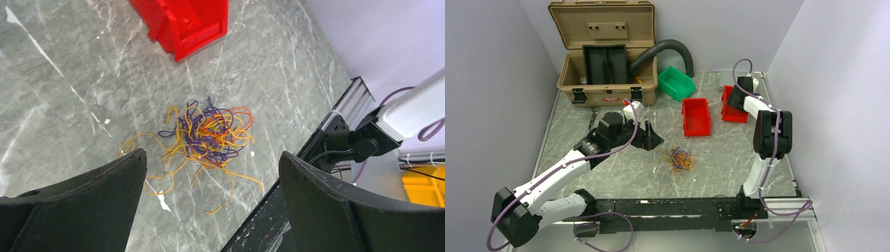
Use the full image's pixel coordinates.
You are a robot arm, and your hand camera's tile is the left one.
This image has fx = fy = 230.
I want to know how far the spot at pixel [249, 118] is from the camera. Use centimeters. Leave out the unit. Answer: 42.8
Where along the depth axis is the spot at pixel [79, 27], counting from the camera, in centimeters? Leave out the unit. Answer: 30.7
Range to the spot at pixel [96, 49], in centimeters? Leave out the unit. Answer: 31.3
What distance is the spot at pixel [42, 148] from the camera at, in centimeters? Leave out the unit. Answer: 26.2
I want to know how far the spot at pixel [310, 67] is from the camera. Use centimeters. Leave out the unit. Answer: 55.7
